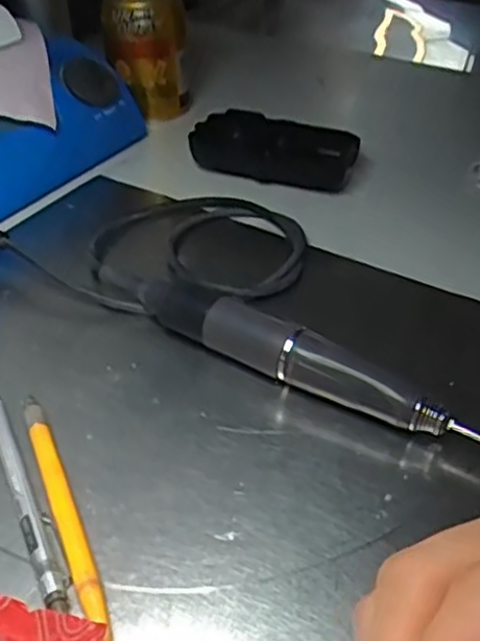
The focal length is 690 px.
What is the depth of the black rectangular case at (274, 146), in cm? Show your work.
Endpoints: (190, 131), (353, 166)
Actual size ~ 11.2 cm
Size in the image = sqrt((353 - 190)**2 + (166 - 131)**2) = 167 px
Distance = focal length * actual size / size in the image = 690 * 11.2 / 167 = 46.3 cm
